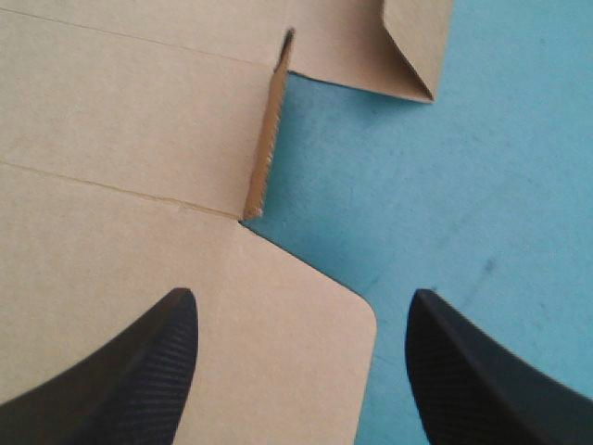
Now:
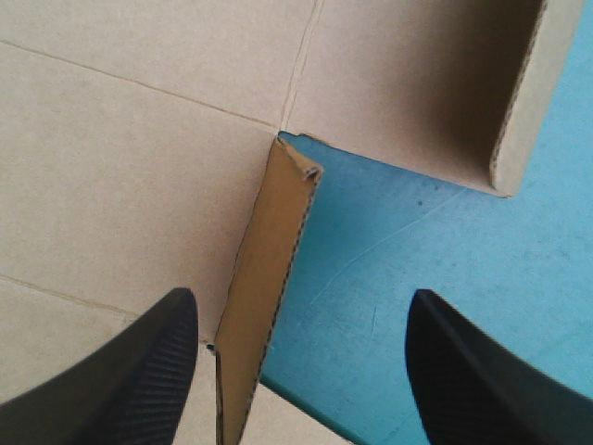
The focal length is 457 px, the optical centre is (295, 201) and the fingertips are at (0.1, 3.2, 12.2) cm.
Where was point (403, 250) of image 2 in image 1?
[367, 146]
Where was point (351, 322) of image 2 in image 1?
[337, 200]
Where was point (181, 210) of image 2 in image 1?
[215, 129]
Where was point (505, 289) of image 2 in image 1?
[439, 167]
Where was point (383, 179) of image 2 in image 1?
[348, 98]
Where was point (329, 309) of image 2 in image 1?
[321, 192]
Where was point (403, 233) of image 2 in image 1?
[365, 134]
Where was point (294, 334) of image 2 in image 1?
[299, 213]
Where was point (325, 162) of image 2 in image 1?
[307, 89]
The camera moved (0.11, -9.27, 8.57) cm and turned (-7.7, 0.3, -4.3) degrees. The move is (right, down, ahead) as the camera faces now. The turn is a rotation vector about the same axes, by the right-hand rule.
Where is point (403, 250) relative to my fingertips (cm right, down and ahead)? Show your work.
Same point in image 1: (367, 146)
Lens distortion: small
Corrected for the turn = (367, 146) rotated by (7.7, -0.3, 4.3) degrees = (373, 88)
Shift in y = 88 − 250 = -162 px
Pixels from centre = 88 − 201 = -113 px
Depth = (focal length × move down − pixels from centre × move ahead) ÷ shift = (457 × (-9.27) − (-113) × 8.57) ÷ (-162) = (-4236.39 − (-968.41)) ÷ (-162) = -3267.98 ÷ (-162) = 20.2 cm
Right of the camera = (x − centre x) × depth ÷ focal length = (403 − 295) × 20.2 ÷ 457 = 4.8 cm
Down from the camera = (y − centre y) × depth ÷ focal length = (250 − 201) × 20.2 ÷ 457 = 2.2 cm
From the fingertips = (right, down, depth) − fingertips = (4.8, 2.2, 20.2) − (0.1, 3.2, 12.2) = (4.7, -1.0, 8.0) cm
Would closing now pinch that exact spot? no
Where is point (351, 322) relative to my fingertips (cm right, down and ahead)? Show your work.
Same point in image 1: (337, 200)
Lens distortion: small
Corrected for the turn = (337, 200) rotated by (7.7, -0.3, 4.3) degrees = (337, 141)
Shift in y = 141 − 322 = -181 px
Pixels from centre = 141 − 201 = -60 px
Depth = (focal length × move down − pixels from centre × move ahead) ÷ shift = (457 × (-9.27) − (-60) × 8.57) ÷ (-181) = (-4236.39 − (-514.2)) ÷ (-181) = -3722.19 ÷ (-181) = 20.6 cm
Right of the camera = (x − centre x) × depth ÷ focal length = (351 − 295) × 20.6 ÷ 457 = 2.5 cm
Down from the camera = (y − centre y) × depth ÷ focal length = (322 − 201) × 20.6 ÷ 457 = 5.5 cm
From the fingertips = (right, down, depth) − fingertips = (2.5, 5.5, 20.6) − (0.1, 3.2, 12.2) = (2.4, 2.3, 8.4) cm
Would closing now pinch that exact spot? no
